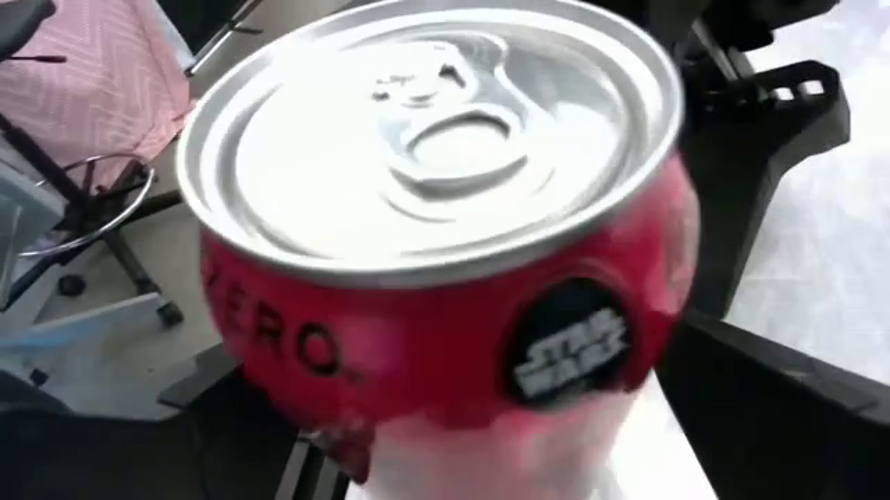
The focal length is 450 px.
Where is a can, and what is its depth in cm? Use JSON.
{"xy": [440, 196], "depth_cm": 6.4}
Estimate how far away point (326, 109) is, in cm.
7.5
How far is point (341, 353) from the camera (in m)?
0.060
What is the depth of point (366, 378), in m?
0.061
